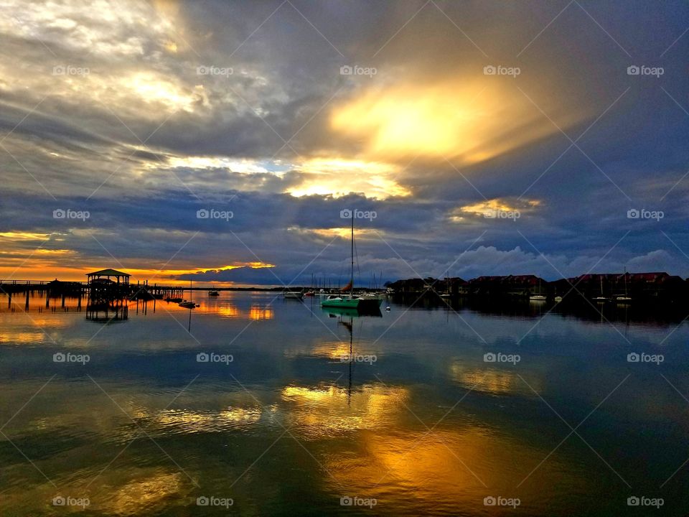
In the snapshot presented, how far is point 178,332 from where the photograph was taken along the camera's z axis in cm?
4234

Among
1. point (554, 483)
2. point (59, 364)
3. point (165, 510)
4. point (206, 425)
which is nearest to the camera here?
point (165, 510)

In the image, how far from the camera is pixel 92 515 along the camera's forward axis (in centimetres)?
967

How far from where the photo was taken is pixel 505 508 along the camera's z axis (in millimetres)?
10414

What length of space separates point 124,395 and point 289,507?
1235cm

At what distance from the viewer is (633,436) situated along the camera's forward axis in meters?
15.5

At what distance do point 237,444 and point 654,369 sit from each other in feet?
90.6

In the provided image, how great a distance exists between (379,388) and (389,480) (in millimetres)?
9587

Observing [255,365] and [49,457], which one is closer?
[49,457]

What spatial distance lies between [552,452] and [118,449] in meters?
13.8

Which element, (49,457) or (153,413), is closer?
(49,457)

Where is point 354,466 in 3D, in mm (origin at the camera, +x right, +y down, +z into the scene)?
(301, 6006, 12320)

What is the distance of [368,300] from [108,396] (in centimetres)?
6035

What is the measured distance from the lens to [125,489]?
1083 cm

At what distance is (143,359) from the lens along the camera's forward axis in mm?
27875

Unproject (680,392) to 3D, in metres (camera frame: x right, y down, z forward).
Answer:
(17.38, 6.92, 22.03)

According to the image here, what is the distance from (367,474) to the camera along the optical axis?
11805 millimetres

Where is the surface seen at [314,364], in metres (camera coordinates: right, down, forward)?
(-1.91, 6.77, 27.27)

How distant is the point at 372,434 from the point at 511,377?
12890 millimetres

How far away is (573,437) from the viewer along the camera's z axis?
15.3m

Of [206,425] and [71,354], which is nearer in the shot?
[206,425]

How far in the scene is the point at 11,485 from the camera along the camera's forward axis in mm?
10859

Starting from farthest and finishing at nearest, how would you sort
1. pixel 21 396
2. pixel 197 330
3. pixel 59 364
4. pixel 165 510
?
1. pixel 197 330
2. pixel 59 364
3. pixel 21 396
4. pixel 165 510
